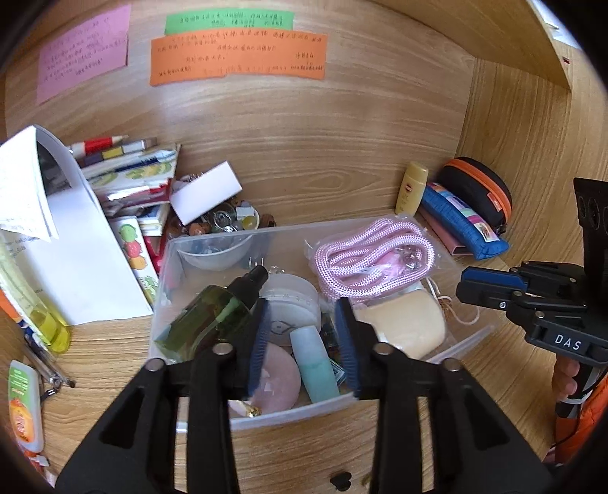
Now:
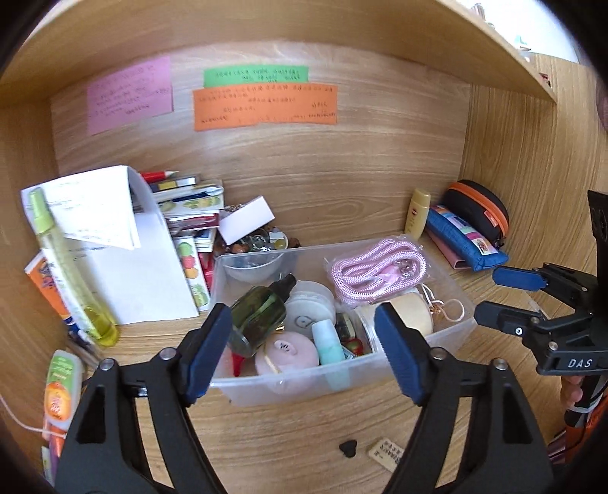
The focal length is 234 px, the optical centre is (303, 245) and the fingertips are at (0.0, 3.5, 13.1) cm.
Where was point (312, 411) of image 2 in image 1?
[295, 438]
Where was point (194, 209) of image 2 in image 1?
[137, 180]
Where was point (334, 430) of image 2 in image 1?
[323, 460]
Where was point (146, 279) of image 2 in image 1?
[86, 273]
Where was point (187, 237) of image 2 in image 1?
[130, 217]
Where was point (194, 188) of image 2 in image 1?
[142, 154]
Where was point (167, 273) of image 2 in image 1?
[108, 264]
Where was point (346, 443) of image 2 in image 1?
[339, 476]
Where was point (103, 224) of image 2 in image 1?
[21, 209]
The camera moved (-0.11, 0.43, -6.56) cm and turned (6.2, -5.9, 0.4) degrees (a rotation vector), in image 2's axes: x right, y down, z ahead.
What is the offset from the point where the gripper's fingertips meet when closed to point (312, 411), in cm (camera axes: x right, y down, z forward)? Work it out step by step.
In image 1: (295, 438)
Lens distortion: too large to triangulate
Depth by eye: about 18.4 cm
Right of the camera: about 0.9 cm
Down from the camera: about 15.9 cm
Offset = (right, down, depth) - fingertips = (0.9, 15.9, 18.4) - (0.0, 3.5, 13.1) = (0.9, 12.4, 5.3) cm
Would the fingertips close on that exact spot? no
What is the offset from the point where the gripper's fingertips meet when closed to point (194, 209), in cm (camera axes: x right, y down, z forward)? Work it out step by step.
In image 1: (137, 180)
Lens distortion: too large to triangulate
Depth by eye: about 23.2 cm
Right of the camera: about -11.8 cm
Down from the camera: about -3.9 cm
Offset = (right, down, depth) - fingertips = (-11.8, -3.9, 23.2) - (0.0, 3.5, 13.1) = (-11.8, -7.4, 10.1) cm
Would the fingertips close on that exact spot? no
